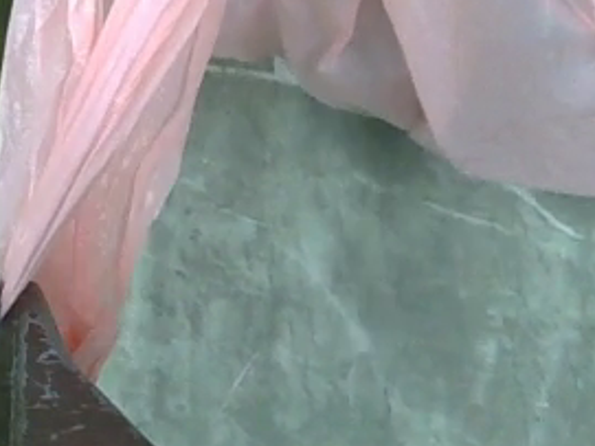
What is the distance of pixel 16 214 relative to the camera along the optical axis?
0.426ft

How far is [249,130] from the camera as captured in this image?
0.33 meters

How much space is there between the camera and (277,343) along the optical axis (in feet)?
1.05

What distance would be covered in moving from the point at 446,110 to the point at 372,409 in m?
0.14

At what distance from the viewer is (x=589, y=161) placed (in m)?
0.21

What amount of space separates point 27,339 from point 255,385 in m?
0.21

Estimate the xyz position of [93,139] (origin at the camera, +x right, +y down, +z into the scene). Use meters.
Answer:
(-0.028, -0.011, 0.127)

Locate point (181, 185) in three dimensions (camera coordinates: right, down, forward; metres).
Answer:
(-0.040, -0.013, 0.326)

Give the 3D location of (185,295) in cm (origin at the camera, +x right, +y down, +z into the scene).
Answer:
(-3.8, 2.4, 31.9)

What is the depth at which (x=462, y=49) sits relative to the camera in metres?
0.19

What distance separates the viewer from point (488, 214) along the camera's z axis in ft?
1.09

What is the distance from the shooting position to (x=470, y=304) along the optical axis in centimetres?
32.8

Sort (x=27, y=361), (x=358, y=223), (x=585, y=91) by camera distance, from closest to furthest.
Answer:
(x=27, y=361) < (x=585, y=91) < (x=358, y=223)

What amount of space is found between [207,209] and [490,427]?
11.1 centimetres

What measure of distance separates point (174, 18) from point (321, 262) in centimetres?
20.0

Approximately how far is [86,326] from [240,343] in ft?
0.58

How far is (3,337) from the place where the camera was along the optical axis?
4.34 inches

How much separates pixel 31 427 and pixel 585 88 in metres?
0.14

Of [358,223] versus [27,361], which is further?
[358,223]

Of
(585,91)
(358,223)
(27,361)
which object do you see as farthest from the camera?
(358,223)

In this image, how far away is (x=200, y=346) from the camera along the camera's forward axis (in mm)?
317
